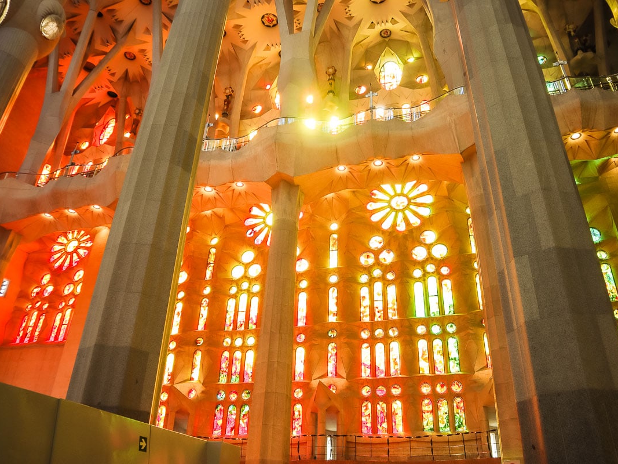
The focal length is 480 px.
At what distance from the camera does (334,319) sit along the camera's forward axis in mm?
20056

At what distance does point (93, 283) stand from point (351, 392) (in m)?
10.7

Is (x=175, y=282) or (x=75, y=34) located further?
(x=75, y=34)

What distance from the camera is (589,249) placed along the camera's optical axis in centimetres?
573

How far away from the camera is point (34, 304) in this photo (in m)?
24.0

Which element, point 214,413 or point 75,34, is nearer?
point 214,413

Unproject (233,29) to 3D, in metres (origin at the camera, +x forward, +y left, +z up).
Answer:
(22.88, 3.57, 9.52)

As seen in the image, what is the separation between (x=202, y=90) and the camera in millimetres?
9320

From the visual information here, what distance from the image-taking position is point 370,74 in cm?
2373

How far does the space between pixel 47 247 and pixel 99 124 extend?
764 centimetres

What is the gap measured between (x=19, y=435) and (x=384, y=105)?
69.2 ft

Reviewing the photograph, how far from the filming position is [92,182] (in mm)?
17968

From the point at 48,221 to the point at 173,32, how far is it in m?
13.1

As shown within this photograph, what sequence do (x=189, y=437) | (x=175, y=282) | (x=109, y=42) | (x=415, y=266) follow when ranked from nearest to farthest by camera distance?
(x=189, y=437), (x=175, y=282), (x=415, y=266), (x=109, y=42)

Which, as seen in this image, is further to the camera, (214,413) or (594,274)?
(214,413)

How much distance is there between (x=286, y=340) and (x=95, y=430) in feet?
32.7

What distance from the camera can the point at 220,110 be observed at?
23.6 m

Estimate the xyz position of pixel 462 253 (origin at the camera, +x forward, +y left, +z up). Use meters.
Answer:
(19.58, -6.29, -0.89)

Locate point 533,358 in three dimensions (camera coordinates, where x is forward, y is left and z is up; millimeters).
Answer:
(5275, -2489, -1394)

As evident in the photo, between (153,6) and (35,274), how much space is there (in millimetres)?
14282

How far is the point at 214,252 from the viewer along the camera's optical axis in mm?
23312

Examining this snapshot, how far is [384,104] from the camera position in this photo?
22.2 meters

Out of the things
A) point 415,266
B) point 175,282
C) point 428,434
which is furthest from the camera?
point 415,266
